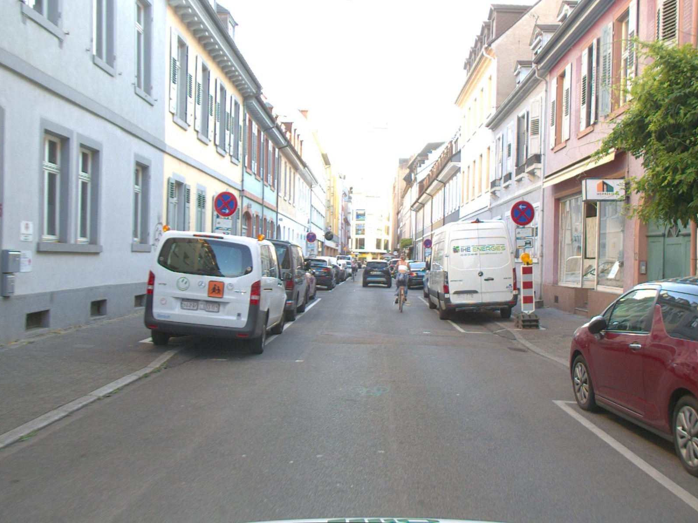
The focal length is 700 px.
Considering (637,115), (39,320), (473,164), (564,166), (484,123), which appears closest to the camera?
(637,115)

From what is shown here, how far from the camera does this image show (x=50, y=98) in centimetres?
1192

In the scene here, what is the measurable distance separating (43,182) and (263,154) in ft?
78.3

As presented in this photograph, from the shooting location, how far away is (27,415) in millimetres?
6891

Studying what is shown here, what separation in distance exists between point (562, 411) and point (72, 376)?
609 cm

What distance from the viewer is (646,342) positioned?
6.40 m

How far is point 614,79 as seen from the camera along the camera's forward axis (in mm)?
9047

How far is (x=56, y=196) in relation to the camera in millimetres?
12767

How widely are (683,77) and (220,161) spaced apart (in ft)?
62.1

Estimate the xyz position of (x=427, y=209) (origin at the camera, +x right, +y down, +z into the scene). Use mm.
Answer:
(8336, -5306, 75052)

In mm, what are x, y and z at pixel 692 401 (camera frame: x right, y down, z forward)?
(2701, 1049, 5559)

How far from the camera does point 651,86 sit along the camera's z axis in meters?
8.60

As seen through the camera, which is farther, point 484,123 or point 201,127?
point 484,123

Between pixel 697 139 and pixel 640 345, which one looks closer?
pixel 640 345

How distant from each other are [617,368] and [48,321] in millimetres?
9478

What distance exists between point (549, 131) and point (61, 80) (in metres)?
16.9

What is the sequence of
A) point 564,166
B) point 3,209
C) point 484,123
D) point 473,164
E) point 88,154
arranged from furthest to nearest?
point 473,164, point 484,123, point 564,166, point 88,154, point 3,209

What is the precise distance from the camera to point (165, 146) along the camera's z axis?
61.1 ft

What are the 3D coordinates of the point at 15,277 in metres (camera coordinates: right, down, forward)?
(-5.06, 0.24, 10.64)

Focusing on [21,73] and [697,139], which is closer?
[697,139]

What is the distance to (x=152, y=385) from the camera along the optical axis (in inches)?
352

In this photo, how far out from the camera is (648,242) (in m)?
15.8

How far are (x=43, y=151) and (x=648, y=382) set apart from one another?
9.88 meters
